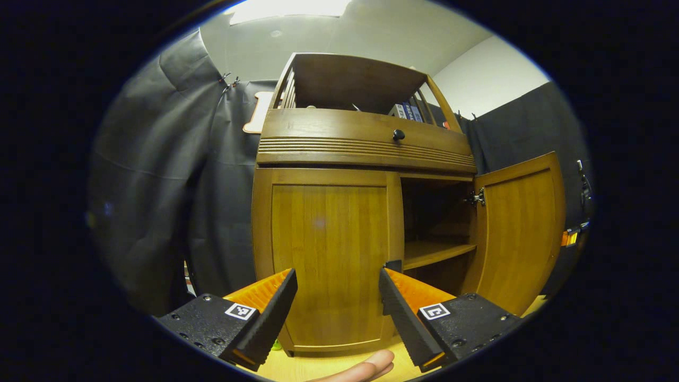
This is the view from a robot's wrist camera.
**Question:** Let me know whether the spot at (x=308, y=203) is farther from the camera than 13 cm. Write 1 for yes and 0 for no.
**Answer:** 1

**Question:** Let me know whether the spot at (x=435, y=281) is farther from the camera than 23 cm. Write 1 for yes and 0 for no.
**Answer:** 1

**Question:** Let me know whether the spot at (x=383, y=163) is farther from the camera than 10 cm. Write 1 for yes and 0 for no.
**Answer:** 1

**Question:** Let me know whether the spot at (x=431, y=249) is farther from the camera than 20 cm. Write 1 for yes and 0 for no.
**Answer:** 1

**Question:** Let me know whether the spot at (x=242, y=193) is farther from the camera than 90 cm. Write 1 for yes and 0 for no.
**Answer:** 0

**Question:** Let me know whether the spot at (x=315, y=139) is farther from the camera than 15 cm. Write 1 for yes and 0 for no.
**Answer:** 1

